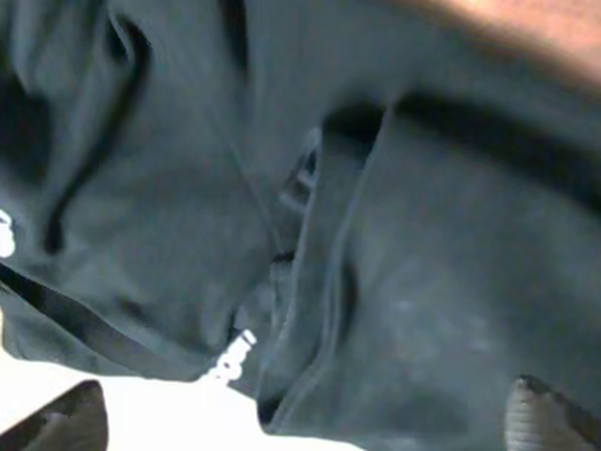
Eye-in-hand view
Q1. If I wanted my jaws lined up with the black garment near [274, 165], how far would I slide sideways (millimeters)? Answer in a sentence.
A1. The left/right gap between the gripper fingers and the black garment measures 12 millimetres left.

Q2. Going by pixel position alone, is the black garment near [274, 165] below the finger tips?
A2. No.

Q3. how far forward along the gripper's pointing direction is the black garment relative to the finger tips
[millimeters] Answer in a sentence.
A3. The axial distance from the jaws to the black garment is 116 millimetres.

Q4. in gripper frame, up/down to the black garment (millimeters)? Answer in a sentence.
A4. From the hand camera's perspective, the black garment is offset from the gripper centerline by 10 millimetres up.

